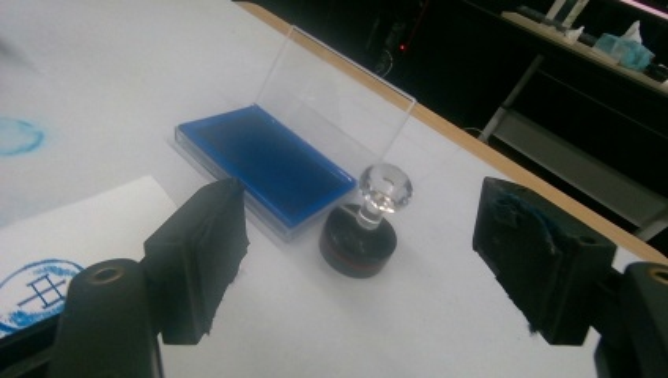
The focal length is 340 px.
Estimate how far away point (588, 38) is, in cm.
110.0
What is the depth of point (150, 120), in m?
0.298
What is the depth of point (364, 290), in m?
0.234
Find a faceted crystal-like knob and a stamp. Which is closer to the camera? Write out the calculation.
Faceted crystal-like knob: pixel (386, 188), depth ≈ 20.9 cm
Stamp: pixel (33, 289), depth ≈ 17.4 cm
Depths: 17.4 < 20.9
Closer to the camera: stamp
